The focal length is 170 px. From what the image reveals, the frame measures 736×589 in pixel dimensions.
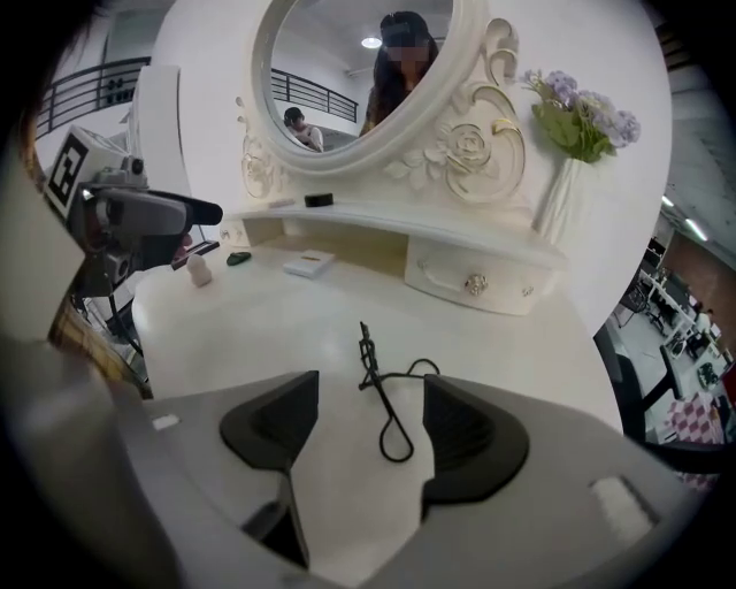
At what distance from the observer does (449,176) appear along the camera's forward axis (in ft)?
0.72

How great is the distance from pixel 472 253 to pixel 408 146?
0.20 metres

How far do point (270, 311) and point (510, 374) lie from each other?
0.27 m

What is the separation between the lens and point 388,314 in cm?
19.2

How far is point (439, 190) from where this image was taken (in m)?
0.24

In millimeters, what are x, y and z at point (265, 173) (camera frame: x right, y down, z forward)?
(-286, -310, 359)

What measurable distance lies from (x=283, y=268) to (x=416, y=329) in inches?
9.06

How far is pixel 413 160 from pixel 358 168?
0.318 ft

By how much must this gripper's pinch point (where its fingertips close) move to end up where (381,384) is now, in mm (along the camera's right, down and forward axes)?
(13, 21, 19)

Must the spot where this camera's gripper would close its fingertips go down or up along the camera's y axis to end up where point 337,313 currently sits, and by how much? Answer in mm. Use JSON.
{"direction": "up", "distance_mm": 27}

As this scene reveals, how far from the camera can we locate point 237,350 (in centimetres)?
14.6

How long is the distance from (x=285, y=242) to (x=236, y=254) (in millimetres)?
119

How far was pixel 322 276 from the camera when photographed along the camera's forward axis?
0.26 meters

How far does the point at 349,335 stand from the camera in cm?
16.8

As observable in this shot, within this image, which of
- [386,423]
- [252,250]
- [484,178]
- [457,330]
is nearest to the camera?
[386,423]

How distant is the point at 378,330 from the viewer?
173 mm

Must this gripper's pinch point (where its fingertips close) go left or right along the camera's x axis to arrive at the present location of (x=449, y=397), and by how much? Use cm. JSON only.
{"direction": "right", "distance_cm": 3.8}

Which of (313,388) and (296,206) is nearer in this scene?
(313,388)

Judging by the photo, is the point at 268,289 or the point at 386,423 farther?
the point at 268,289

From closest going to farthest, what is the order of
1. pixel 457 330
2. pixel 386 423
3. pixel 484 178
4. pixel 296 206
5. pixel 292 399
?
pixel 292 399 → pixel 386 423 → pixel 457 330 → pixel 484 178 → pixel 296 206

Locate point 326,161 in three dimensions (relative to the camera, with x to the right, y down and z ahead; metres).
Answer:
(-0.090, -0.244, 0.276)

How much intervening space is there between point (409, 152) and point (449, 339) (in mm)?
277

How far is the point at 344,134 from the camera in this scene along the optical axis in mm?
267

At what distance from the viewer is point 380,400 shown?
4.60 inches

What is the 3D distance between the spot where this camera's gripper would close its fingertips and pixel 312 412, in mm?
40

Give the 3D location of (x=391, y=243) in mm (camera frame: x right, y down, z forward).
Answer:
(33, -89, 318)

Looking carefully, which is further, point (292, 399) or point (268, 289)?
point (268, 289)
